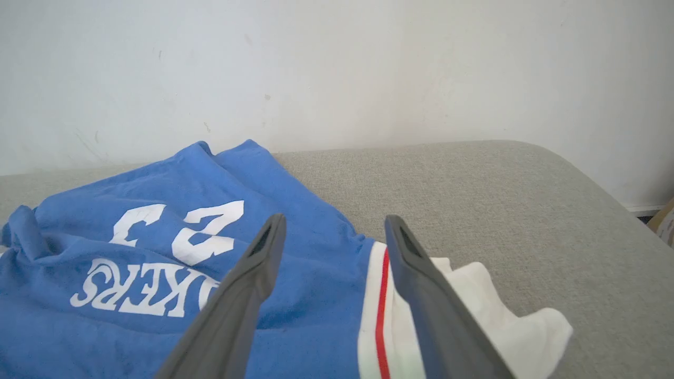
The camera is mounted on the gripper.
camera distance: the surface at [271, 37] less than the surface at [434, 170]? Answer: No
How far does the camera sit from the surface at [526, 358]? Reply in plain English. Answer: Depth: 15.0cm.
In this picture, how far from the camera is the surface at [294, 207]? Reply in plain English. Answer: I'd estimate 25.1cm.
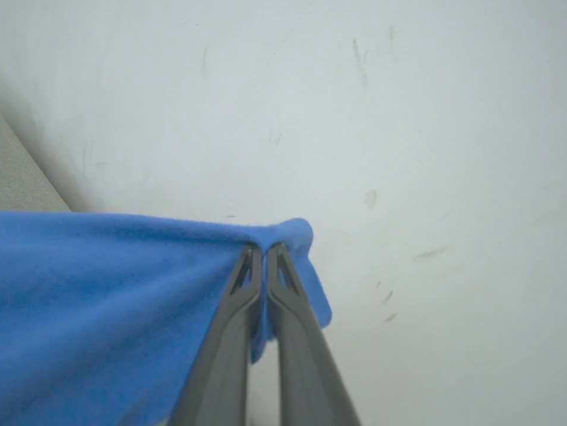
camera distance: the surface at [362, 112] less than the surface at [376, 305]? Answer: Yes
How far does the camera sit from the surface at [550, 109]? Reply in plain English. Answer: Depth: 16.7cm.
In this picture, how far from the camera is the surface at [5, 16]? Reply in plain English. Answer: I'd estimate 38.5cm.
